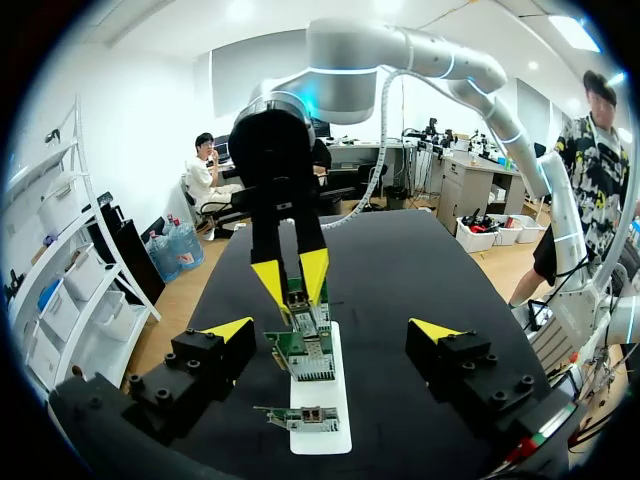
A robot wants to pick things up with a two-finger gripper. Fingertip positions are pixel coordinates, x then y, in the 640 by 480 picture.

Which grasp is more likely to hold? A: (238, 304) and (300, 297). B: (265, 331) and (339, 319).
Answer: B

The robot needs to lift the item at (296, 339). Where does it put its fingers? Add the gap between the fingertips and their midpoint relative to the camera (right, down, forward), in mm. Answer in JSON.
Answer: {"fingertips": [[265, 326], [338, 329]], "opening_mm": 67, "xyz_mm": [-25, 75, 175]}

